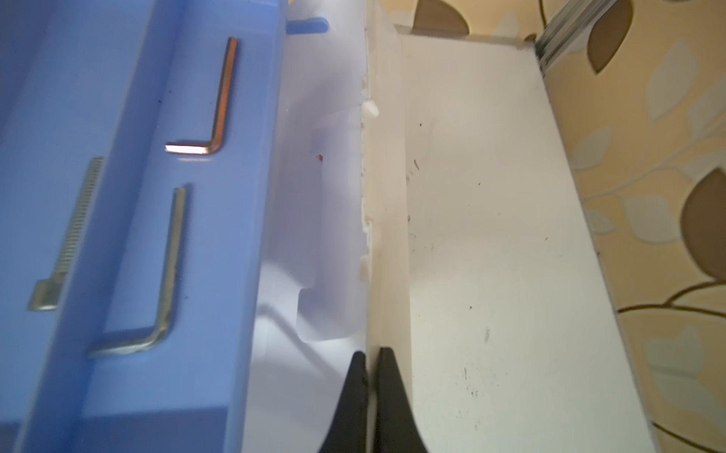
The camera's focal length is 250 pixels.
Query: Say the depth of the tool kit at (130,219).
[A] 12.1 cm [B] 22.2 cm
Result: [A] 12.1 cm
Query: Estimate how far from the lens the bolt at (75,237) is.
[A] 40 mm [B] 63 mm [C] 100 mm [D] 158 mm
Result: [C] 100 mm
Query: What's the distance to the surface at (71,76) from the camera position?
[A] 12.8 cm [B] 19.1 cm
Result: [A] 12.8 cm
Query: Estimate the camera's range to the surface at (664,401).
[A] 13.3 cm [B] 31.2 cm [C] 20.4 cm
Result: [B] 31.2 cm
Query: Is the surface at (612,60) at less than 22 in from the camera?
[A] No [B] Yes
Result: [B] Yes
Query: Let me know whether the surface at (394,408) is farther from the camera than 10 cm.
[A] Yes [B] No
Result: [B] No
